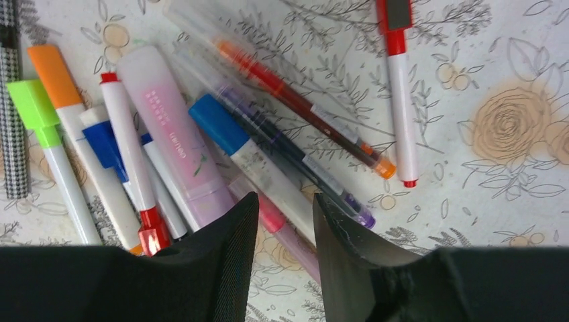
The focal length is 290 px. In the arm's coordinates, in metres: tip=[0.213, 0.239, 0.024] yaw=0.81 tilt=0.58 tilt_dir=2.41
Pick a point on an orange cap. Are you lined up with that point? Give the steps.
Orange cap: pixel (48, 62)
Going straight down, the gripper lands at: (286, 193)
Offset right in the image ≈ -0.119 m
Offset up in the image ≈ 0.070 m
Image right, in the arm's axes = (cos(yaw), sin(yaw)) = (cos(0.81), sin(0.81)) = (0.689, 0.724)
Image up, in the arm's axes = (-sin(yaw), cos(yaw)) = (-0.724, 0.689)
Move = offset right × image right + offset up × image up = -0.119 × (0.689, 0.724) + 0.070 × (-0.724, 0.689) = (-0.133, -0.038) m
New position = tip + move = (0.213, 0.239) + (-0.133, -0.038) = (0.080, 0.201) m
Length of the move = √((-0.133)² + (-0.038)²) = 0.138 m
Lined up (within 0.02 m)? 0.138 ≥ 0.02, so no
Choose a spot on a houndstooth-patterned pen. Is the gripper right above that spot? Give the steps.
Houndstooth-patterned pen: pixel (13, 131)
Going straight down, the gripper lands at: (286, 193)
Offset right in the image ≈ -0.151 m
Offset up in the image ≈ 0.035 m
Image right, in the arm's axes = (cos(yaw), sin(yaw)) = (cos(0.81), sin(0.81)) = (0.689, 0.724)
Image up, in the arm's axes = (-sin(yaw), cos(yaw)) = (-0.724, 0.689)
Move = offset right × image right + offset up × image up = -0.151 × (0.689, 0.724) + 0.035 × (-0.724, 0.689) = (-0.129, -0.085) m
New position = tip + move = (0.213, 0.239) + (-0.129, -0.085) = (0.084, 0.154) m
Length of the move = √((-0.129)² + (-0.085)²) = 0.154 m
Lined up (within 0.02 m)? 0.154 ≥ 0.02, so no
